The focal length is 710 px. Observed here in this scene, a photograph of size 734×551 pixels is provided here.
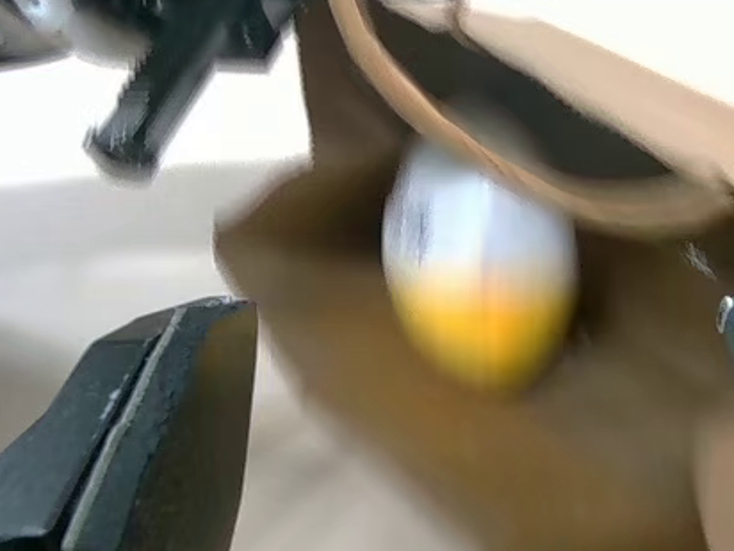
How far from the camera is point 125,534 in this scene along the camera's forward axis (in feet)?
0.196

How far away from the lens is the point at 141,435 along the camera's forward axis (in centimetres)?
6.5

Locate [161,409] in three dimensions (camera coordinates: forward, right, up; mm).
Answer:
(68, -19, -13)

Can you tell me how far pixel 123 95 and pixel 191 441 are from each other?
0.103 m

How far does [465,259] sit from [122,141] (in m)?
0.093

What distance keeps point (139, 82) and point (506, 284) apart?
0.346 ft

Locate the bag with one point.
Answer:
[635,535]

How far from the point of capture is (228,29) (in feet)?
0.515

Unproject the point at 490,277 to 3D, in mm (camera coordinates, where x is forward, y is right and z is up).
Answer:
(192, 34, 0)

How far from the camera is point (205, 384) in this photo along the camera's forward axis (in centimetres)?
7.7

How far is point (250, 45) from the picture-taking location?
17.2 centimetres

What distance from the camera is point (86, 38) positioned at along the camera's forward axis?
18.1 centimetres

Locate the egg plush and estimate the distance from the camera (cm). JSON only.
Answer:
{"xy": [478, 250], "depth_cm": 19.2}

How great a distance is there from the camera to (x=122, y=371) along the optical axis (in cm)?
7.2

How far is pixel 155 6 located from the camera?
167mm
